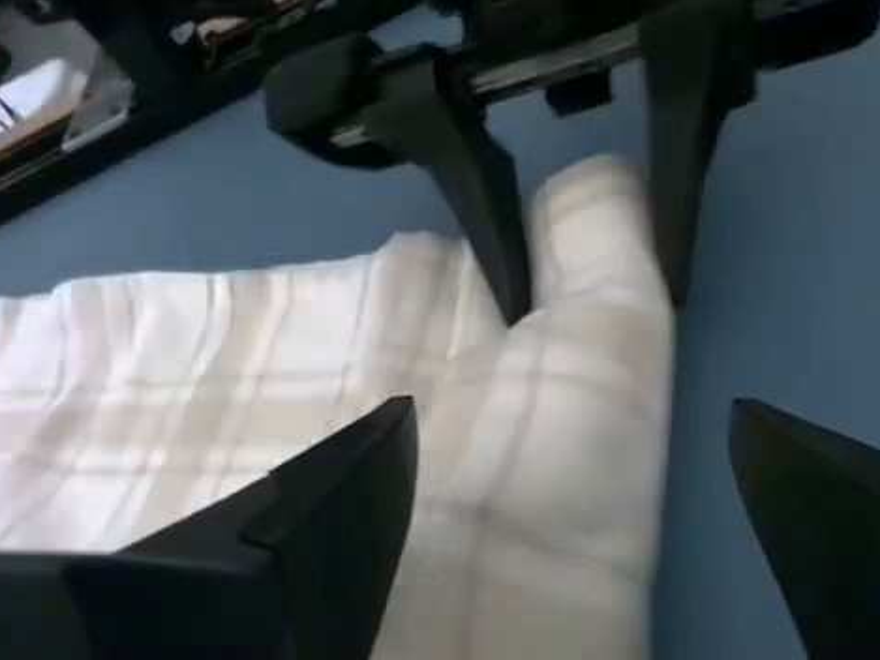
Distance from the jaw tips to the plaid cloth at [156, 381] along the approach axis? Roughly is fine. 14 cm
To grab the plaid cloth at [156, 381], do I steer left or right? Left
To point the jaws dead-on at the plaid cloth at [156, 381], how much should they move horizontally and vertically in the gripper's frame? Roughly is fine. Left by 17 cm / down by 6 cm
